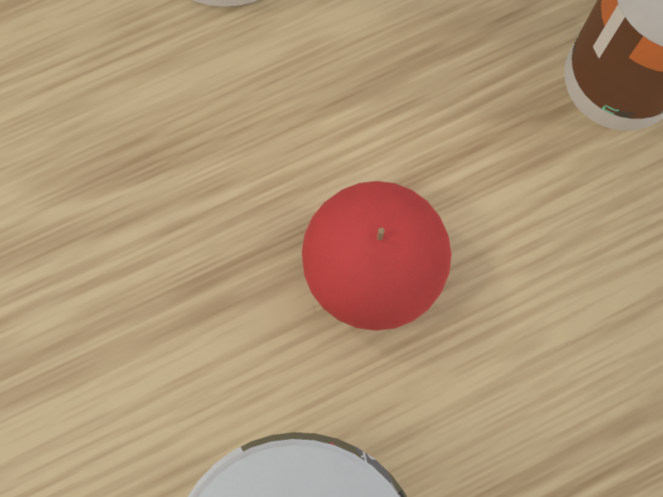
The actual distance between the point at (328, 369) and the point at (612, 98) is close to 183 mm.
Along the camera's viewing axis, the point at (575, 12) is 477 mm out.
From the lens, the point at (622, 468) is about 419 mm away.
